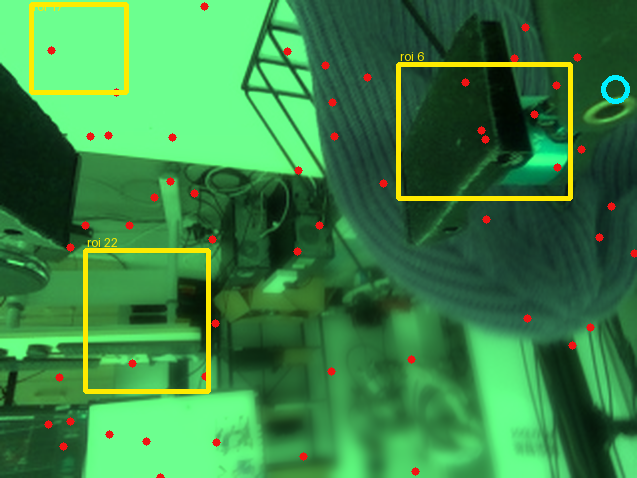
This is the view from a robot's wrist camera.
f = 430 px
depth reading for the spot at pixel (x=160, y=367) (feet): 9.1
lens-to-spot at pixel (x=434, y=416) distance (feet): 9.1
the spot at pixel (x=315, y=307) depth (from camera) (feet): 8.8
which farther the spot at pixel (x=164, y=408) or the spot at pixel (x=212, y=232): spot at pixel (x=212, y=232)
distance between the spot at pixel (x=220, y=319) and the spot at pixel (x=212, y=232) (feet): 3.0
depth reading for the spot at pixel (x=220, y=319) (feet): 9.2
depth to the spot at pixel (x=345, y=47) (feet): 0.7
